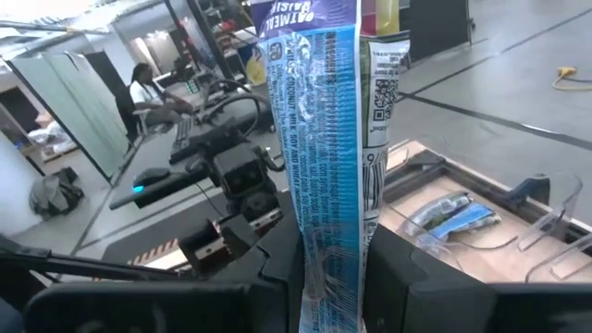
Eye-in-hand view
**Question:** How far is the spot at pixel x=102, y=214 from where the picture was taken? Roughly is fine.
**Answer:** It's roughly 323 centimeters from the lens.

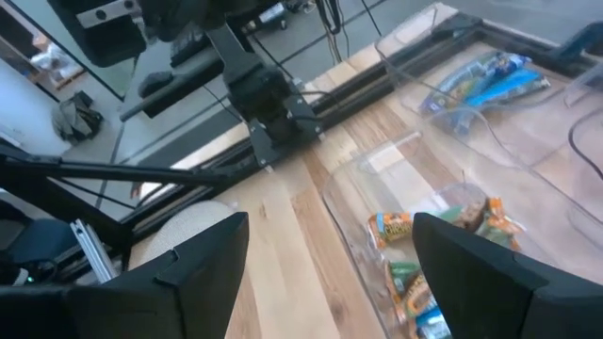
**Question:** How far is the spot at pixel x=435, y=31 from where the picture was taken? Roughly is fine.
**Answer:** It's roughly 54 centimeters from the lens.

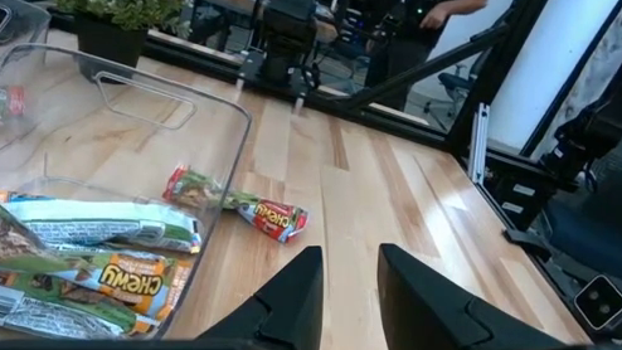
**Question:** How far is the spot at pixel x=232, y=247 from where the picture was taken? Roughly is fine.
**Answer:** It's roughly 35 centimeters from the lens.

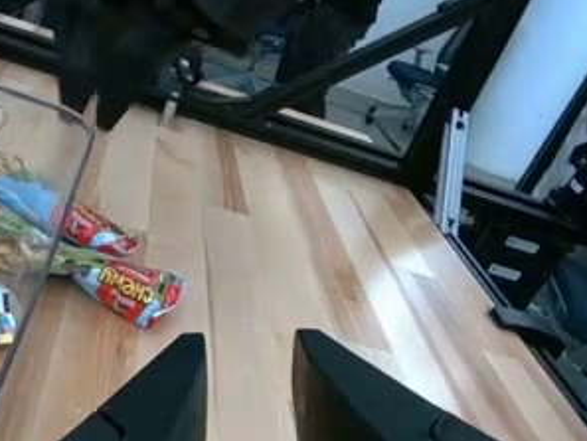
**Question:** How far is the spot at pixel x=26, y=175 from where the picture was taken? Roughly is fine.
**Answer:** It's roughly 44 centimeters from the lens.

